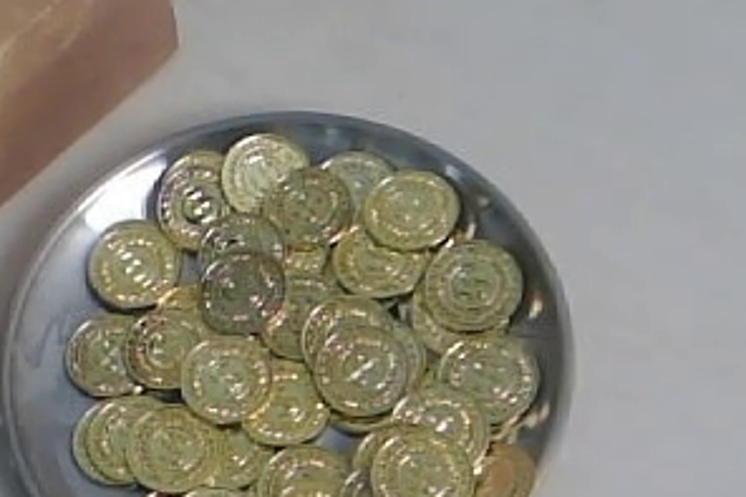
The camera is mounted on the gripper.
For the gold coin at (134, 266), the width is 3.4 cm.
